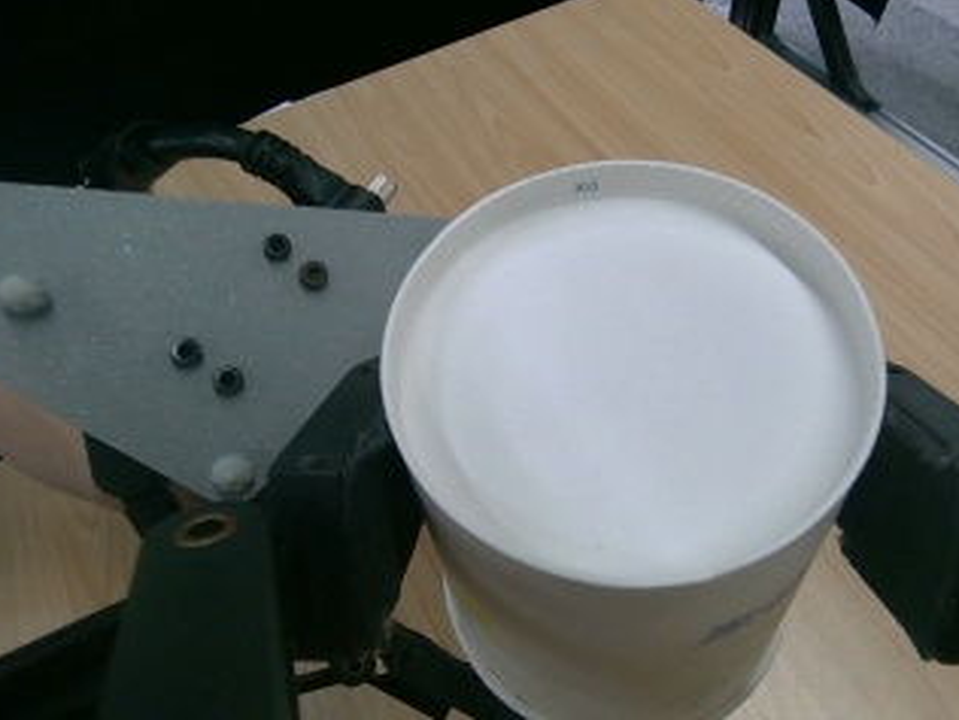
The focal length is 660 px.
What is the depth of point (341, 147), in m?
0.450
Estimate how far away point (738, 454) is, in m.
0.072
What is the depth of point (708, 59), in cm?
48.0
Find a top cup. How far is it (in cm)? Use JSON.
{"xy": [635, 402], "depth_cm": 7.6}
